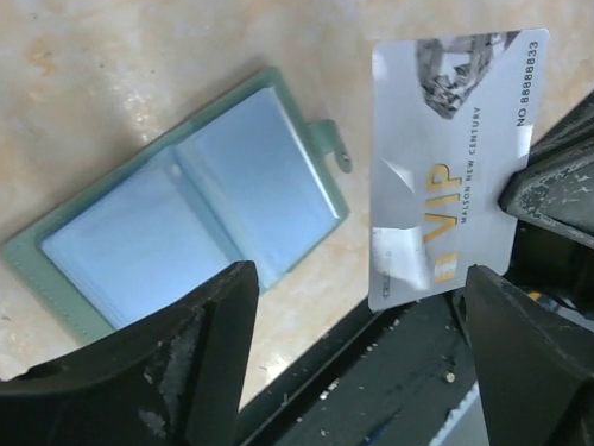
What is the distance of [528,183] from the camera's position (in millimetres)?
148

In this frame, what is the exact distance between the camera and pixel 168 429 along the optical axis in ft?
0.282

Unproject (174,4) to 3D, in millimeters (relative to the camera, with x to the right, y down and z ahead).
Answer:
(-59, -106, 254)

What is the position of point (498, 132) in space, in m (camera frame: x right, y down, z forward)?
(0.057, -0.026, 0.140)

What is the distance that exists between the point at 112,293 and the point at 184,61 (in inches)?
4.59

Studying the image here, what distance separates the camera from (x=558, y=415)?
0.075 meters

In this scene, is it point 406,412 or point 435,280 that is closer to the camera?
point 435,280

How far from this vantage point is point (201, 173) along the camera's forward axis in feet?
0.867

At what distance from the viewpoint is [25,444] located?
55 mm

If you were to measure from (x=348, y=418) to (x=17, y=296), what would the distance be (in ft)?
0.726

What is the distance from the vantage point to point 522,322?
0.305 feet

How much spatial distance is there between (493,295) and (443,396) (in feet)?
1.074

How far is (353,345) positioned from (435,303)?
8.3cm

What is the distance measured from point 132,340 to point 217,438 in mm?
35

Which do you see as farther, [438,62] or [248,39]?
[248,39]

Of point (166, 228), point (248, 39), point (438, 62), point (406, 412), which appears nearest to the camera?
point (438, 62)

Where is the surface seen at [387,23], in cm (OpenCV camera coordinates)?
(6.1, -13.3, 33.4)

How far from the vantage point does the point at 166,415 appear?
86 mm

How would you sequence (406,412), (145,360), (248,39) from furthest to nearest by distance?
(406,412) > (248,39) > (145,360)

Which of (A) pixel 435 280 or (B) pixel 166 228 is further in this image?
(B) pixel 166 228

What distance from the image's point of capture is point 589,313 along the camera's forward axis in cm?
36.2

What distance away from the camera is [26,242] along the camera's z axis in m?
0.228

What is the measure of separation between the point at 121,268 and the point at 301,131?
122 mm
